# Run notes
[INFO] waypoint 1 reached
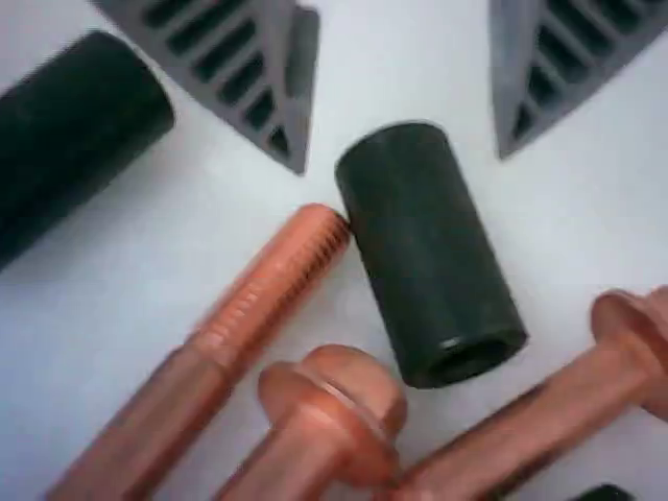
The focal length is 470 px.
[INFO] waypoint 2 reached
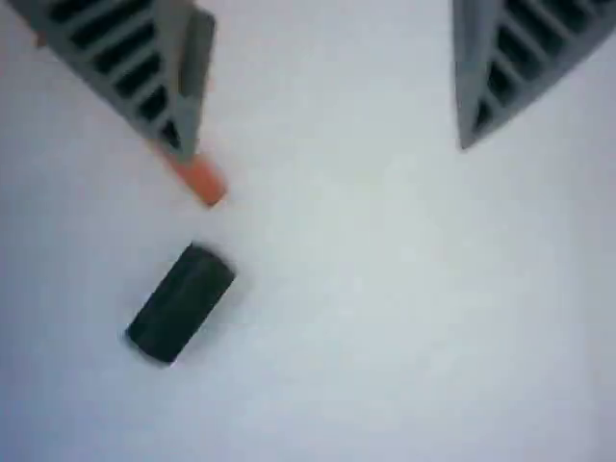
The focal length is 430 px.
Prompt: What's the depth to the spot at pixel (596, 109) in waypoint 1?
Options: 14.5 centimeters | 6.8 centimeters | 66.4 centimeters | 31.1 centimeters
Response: 14.5 centimeters

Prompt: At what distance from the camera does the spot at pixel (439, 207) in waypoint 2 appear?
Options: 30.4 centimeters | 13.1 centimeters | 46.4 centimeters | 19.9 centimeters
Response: 30.4 centimeters

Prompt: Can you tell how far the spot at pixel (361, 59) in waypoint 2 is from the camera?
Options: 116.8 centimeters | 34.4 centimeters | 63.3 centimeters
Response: 34.4 centimeters

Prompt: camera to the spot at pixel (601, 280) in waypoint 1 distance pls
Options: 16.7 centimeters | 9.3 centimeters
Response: 16.7 centimeters

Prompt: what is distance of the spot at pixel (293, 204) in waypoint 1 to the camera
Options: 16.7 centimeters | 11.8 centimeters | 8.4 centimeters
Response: 16.7 centimeters

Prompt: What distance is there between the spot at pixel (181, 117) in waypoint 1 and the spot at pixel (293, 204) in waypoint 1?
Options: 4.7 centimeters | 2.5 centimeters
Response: 4.7 centimeters

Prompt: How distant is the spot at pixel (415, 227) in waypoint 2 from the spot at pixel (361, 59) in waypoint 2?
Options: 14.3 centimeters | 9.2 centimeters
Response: 14.3 centimeters

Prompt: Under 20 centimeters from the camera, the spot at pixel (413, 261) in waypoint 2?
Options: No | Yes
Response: No

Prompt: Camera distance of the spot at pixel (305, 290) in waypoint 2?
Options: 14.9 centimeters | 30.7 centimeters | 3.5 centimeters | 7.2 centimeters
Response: 30.7 centimeters

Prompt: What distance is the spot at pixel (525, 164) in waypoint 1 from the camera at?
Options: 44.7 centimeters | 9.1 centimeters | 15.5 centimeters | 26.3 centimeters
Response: 15.5 centimeters

